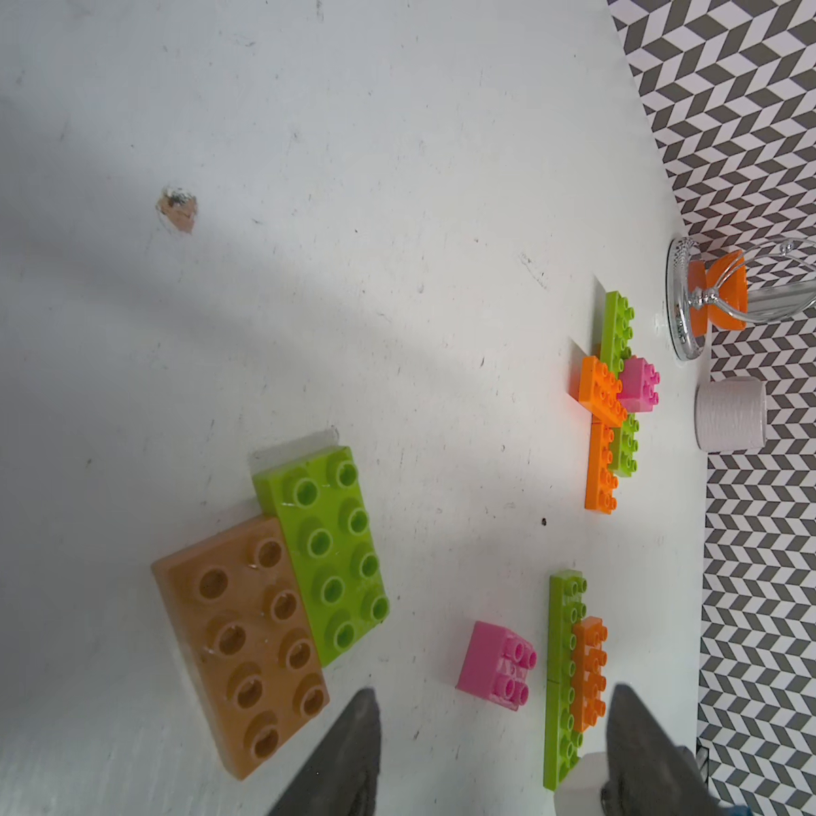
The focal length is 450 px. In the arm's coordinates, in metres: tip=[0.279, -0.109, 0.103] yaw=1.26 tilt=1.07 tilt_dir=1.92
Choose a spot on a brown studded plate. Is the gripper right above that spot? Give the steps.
Brown studded plate: at (243, 635)
Where the gripper would land: (265, 628)
Gap right in the image ≈ -0.007 m
Gap up in the image ≈ 0.000 m
Image right, in the arm's axes = (cos(yaw), sin(yaw)) = (cos(1.26), sin(1.26)) = (0.306, 0.952)
Image up, in the arm's axes = (-sin(yaw), cos(yaw)) = (-0.952, 0.306)
Move = gap right × image right + gap up × image up = -0.007 × (0.306, 0.952) + 0.000 × (-0.952, 0.306) = (-0.002, -0.007) m
New position = tip + move = (0.279, -0.109) + (-0.002, -0.007) = (0.277, -0.116) m
Distance to move = √((-0.002)² + (-0.007)²) = 0.007 m
Lined up (within 0.02 m)? 0.007 < 0.02, so yes
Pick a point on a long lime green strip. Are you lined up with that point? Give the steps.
Long lime green strip: at (559, 621)
Where the gripper would land: (265, 628)
Gap right in the image ≈ 0.207 m
Gap up in the image ≈ -0.045 m
Image right, in the arm's axes = (cos(yaw), sin(yaw)) = (cos(1.26), sin(1.26)) = (0.306, 0.952)
Image up, in the arm's axes = (-sin(yaw), cos(yaw)) = (-0.952, 0.306)
Move = gap right × image right + gap up × image up = 0.207 × (0.306, 0.952) + (-0.045) × (-0.952, 0.306) = (0.106, 0.183) m
New position = tip + move = (0.279, -0.109) + (0.106, 0.183) = (0.385, 0.074) m
Distance to move = √(0.106² + 0.183²) = 0.211 m
Lined up (within 0.02 m)? 0.211 ≥ 0.02, so no
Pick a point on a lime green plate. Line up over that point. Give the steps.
Lime green plate: at (334, 551)
Where the gripper would land: (265, 628)
Gap right in the image ≈ 0.025 m
Gap up in the image ≈ 0.018 m
Image right, in the arm's axes = (cos(yaw), sin(yaw)) = (cos(1.26), sin(1.26)) = (0.306, 0.952)
Image up, in the arm's axes = (-sin(yaw), cos(yaw)) = (-0.952, 0.306)
Move = gap right × image right + gap up × image up = 0.025 × (0.306, 0.952) + 0.018 × (-0.952, 0.306) = (-0.009, 0.029) m
New position = tip + move = (0.279, -0.109) + (-0.009, 0.029) = (0.270, -0.080) m
Distance to move = √((-0.009)² + 0.029²) = 0.030 m
Lined up already (within 0.02 m)? 0.030 ≥ 0.02, so no
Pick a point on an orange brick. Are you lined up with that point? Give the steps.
Orange brick: at (589, 672)
Where the gripper would land: (265, 628)
Gap right in the image ≈ 0.226 m
Gap up in the image ≈ -0.078 m
Image right, in the arm's axes = (cos(yaw), sin(yaw)) = (cos(1.26), sin(1.26)) = (0.306, 0.952)
Image up, in the arm's axes = (-sin(yaw), cos(yaw)) = (-0.952, 0.306)
Move = gap right × image right + gap up × image up = 0.226 × (0.306, 0.952) + (-0.078) × (-0.952, 0.306) = (0.143, 0.191) m
New position = tip + move = (0.279, -0.109) + (0.143, 0.191) = (0.422, 0.082) m
Distance to move = √(0.143² + 0.191²) = 0.239 m
Lined up (within 0.02 m)? 0.239 ≥ 0.02, so no
